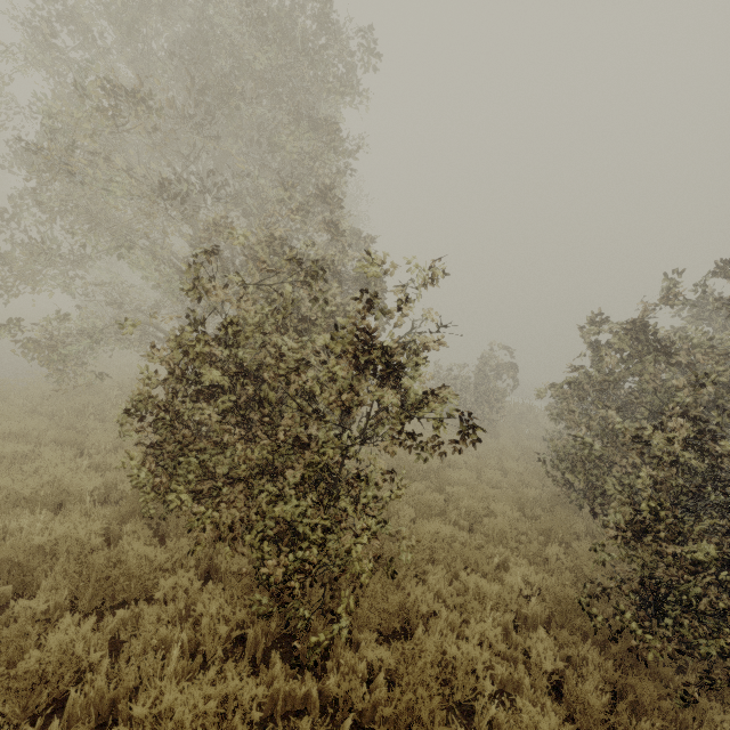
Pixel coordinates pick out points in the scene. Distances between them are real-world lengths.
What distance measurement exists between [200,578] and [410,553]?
2945mm

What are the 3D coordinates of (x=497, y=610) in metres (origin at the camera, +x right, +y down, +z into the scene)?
(1.95, 3.61, 5.36)

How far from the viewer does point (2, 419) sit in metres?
7.49

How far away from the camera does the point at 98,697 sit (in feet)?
10.3

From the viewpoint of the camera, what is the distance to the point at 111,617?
401 cm

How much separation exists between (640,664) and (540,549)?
2.65 meters

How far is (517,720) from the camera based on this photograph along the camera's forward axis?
3.90m

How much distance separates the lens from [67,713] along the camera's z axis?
2984mm

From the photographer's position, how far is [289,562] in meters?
3.54

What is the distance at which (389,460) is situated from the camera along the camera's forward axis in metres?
10.4

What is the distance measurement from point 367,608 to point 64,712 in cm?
307

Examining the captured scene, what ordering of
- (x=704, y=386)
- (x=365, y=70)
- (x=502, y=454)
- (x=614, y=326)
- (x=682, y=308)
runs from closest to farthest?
(x=704, y=386) → (x=614, y=326) → (x=365, y=70) → (x=682, y=308) → (x=502, y=454)

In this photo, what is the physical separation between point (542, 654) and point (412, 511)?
3.46 meters

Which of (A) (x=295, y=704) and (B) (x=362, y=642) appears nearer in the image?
(A) (x=295, y=704)

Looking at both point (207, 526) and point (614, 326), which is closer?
point (207, 526)

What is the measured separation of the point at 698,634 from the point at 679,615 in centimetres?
28

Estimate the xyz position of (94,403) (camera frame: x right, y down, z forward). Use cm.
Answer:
(-733, 103, 988)

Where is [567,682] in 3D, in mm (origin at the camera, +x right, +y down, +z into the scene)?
(2325, 3648, 4191)

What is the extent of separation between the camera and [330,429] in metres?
3.79

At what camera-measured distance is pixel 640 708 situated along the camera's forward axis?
395cm

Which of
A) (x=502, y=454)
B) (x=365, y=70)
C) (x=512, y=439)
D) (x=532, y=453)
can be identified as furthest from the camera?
(x=512, y=439)

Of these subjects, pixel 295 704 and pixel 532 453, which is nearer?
pixel 295 704

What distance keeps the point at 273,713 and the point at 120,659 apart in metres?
1.66
